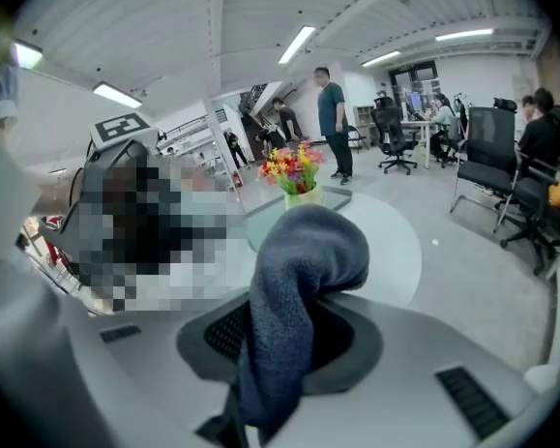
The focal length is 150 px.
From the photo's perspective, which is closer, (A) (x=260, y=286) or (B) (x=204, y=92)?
(A) (x=260, y=286)

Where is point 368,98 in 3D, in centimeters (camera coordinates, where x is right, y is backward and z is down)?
(260.0, -300.4, -362.4)

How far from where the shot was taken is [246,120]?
435.2cm

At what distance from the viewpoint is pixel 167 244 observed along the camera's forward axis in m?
0.119

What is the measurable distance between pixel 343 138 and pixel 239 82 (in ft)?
10.614

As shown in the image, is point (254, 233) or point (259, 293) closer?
point (259, 293)

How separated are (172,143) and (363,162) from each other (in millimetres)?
4405

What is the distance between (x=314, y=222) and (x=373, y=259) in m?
0.198

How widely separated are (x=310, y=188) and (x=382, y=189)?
176.5 cm

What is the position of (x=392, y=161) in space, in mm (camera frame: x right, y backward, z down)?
(1800, -1872, -978)

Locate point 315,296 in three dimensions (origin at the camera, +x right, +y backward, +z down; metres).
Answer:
(0.021, -0.082, 0.044)

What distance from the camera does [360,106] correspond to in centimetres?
305.9

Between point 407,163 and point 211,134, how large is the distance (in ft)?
13.788

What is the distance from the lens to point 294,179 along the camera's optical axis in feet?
0.887

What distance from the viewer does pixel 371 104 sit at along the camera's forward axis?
310.4 cm

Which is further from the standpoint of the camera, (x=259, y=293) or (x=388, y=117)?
(x=388, y=117)

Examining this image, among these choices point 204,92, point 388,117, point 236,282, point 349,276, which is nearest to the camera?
point 349,276

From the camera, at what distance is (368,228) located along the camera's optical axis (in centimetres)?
28.5

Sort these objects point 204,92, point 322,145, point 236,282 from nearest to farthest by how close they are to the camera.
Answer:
point 236,282
point 204,92
point 322,145

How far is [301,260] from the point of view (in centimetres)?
7.6

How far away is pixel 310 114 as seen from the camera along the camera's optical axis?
4.072 m

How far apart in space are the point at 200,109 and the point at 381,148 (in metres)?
4.540

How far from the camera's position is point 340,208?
38.0 centimetres
